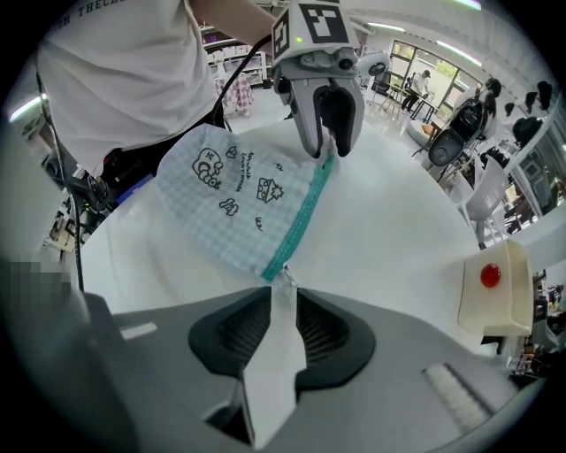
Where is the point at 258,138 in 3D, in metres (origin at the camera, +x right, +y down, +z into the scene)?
(-0.045, -0.139, 0.195)

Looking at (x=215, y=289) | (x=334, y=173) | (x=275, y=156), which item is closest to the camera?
(x=215, y=289)

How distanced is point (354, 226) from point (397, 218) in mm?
70

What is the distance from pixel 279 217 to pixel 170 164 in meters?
0.132

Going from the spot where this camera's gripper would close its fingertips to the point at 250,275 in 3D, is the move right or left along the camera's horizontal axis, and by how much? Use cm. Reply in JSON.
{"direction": "left", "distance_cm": 2.4}

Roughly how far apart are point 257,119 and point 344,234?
239.1 cm

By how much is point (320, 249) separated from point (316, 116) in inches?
5.77

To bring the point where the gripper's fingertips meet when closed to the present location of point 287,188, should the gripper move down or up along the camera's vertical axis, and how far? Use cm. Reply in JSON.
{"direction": "up", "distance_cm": 8.5}

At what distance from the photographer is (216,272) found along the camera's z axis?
0.368 feet

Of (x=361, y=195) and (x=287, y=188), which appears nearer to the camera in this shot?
(x=287, y=188)

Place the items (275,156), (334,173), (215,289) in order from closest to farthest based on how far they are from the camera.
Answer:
(215,289), (275,156), (334,173)

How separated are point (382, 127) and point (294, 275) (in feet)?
10.961

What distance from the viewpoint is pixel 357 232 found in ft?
0.442

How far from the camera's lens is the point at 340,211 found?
0.145 metres

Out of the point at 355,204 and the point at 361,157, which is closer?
the point at 355,204

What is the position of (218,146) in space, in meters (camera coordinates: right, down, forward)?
(-0.075, -0.085, 0.127)

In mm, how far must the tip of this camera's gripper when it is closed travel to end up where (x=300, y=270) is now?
24

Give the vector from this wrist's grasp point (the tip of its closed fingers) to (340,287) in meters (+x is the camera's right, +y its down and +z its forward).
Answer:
(0.058, 0.008, 0.005)

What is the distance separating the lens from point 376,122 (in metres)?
2.077

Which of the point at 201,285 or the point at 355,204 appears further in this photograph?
the point at 355,204

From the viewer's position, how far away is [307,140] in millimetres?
137

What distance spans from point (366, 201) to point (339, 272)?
0.321ft

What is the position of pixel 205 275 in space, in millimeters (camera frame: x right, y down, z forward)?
(-78, 51, 112)

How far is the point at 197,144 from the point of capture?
0.118 meters

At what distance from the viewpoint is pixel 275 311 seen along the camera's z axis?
102 mm

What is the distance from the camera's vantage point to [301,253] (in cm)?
12.4

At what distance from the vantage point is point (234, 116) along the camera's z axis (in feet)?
6.153
